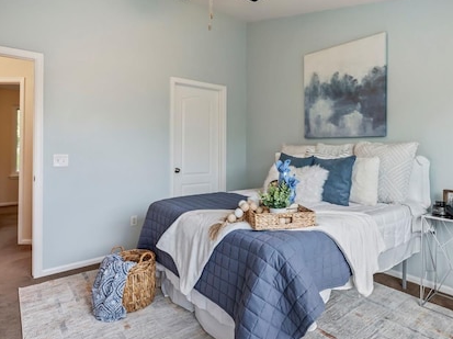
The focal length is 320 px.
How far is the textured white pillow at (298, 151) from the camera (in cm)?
347.5
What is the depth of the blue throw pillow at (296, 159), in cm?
294.6
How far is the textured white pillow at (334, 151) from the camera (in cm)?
324.4
